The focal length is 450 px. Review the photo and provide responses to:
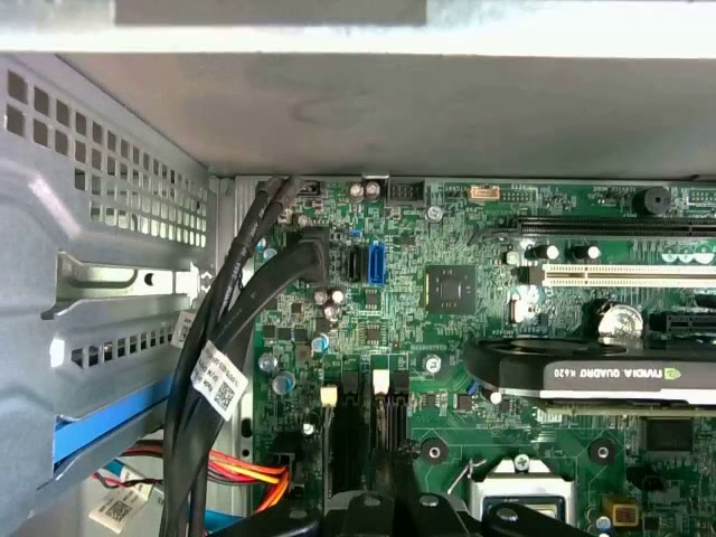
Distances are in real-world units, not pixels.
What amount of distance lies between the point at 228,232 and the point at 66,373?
11.5 cm

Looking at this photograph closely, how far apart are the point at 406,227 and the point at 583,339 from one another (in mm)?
88

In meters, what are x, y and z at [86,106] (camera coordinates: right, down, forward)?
(-0.064, -0.040, 0.104)

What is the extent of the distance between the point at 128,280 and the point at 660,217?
21.1 cm

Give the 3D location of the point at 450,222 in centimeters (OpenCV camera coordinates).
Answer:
(4.1, -2.3, 19.5)

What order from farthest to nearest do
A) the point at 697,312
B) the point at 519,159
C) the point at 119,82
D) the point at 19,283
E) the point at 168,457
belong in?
1. the point at 697,312
2. the point at 519,159
3. the point at 168,457
4. the point at 119,82
5. the point at 19,283

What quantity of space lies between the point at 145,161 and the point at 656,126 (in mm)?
157

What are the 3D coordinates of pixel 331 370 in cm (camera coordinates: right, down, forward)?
(-1.1, 4.2, 19.4)

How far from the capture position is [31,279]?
8.4 cm

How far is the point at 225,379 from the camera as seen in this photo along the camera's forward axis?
0.123 meters

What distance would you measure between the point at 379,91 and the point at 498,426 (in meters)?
0.151

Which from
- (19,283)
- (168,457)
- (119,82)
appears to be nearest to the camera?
(19,283)

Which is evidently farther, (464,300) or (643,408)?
(464,300)

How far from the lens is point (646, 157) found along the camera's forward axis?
165mm

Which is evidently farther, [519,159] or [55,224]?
[519,159]

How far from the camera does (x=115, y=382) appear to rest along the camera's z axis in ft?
0.388

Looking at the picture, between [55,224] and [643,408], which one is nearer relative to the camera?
[55,224]

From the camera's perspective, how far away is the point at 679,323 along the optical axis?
190mm

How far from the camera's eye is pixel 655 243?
194mm

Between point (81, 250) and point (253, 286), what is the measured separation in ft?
0.157

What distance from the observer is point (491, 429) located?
19.4 cm

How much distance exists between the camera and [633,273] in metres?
0.183

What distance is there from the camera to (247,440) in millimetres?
195
